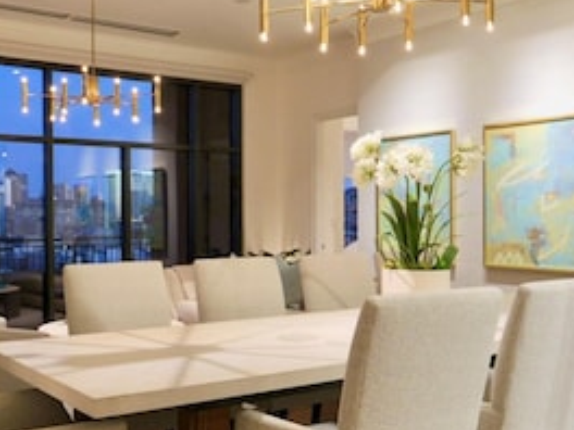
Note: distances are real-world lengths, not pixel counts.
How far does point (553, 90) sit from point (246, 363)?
4454mm

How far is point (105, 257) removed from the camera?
7.37 m

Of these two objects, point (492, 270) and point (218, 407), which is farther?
point (492, 270)

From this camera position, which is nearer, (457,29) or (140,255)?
(457,29)

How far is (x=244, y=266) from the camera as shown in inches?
144

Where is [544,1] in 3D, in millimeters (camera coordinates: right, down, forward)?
(1957, -1661, 5950)

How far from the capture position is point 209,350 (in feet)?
8.09

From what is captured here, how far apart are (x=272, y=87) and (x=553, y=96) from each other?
3496mm

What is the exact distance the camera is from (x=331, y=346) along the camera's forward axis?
260cm

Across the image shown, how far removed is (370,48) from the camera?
7.29 meters

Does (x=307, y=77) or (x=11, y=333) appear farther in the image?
(x=307, y=77)

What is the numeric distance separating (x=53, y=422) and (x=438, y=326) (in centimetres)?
134

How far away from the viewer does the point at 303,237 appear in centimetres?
829

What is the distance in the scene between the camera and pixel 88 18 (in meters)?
6.42

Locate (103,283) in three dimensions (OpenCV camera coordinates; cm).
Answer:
(-86, 32, 317)

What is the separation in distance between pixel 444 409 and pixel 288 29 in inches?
224

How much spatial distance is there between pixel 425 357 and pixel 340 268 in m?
2.17

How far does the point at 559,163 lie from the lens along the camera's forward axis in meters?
5.79

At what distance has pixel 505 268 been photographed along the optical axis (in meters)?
6.12

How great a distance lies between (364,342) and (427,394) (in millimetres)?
282

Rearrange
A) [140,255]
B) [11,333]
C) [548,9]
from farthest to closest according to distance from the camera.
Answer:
1. [140,255]
2. [548,9]
3. [11,333]

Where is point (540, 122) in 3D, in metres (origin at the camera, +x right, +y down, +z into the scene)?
(1.93, -0.71, 5.90)

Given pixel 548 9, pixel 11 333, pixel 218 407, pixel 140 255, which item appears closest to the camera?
pixel 218 407
